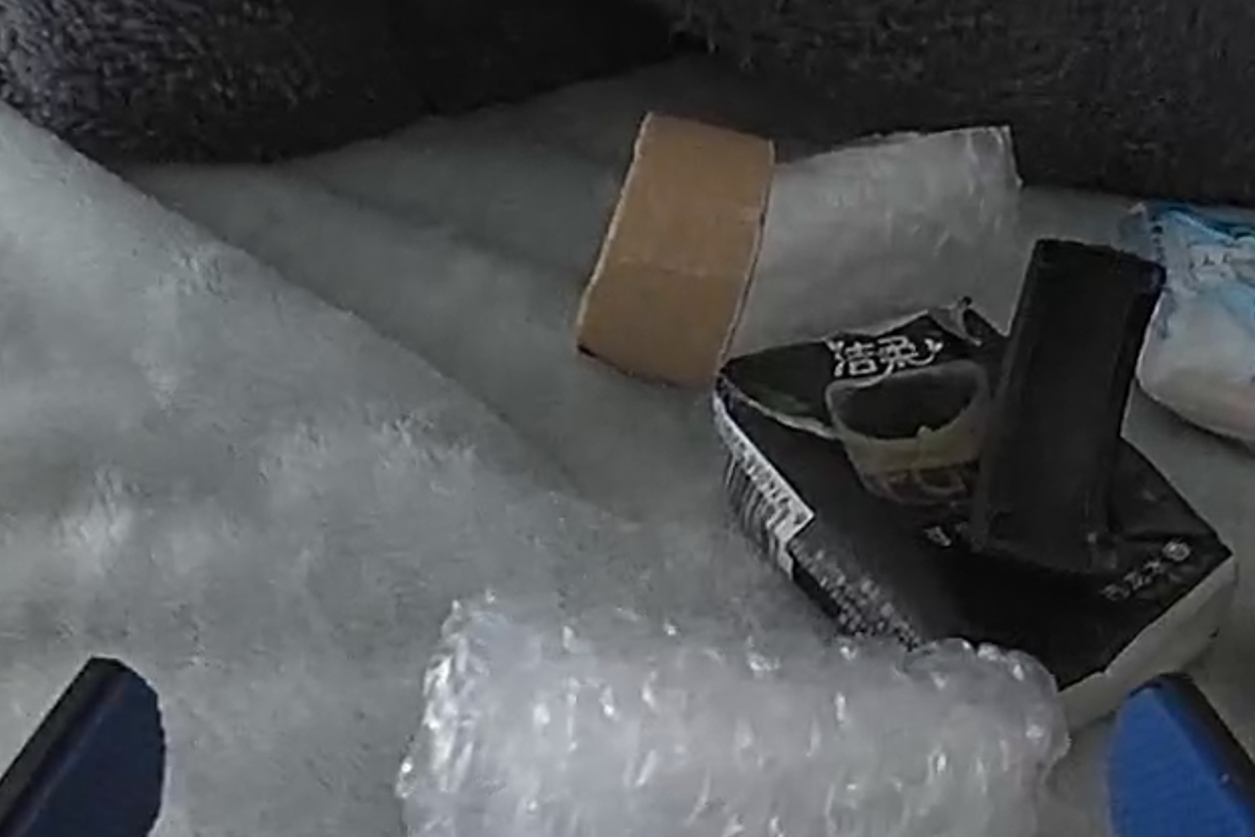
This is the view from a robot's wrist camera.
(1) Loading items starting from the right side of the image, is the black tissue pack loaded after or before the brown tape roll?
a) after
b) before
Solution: b) before
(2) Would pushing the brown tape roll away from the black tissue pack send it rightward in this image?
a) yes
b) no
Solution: b) no
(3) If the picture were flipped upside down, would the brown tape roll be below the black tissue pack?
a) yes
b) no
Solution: a) yes
